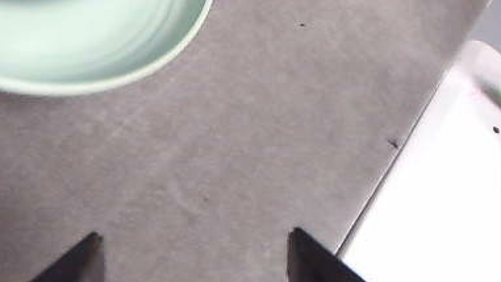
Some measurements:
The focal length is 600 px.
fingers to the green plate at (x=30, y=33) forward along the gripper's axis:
23.1 centimetres
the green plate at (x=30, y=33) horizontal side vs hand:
Left
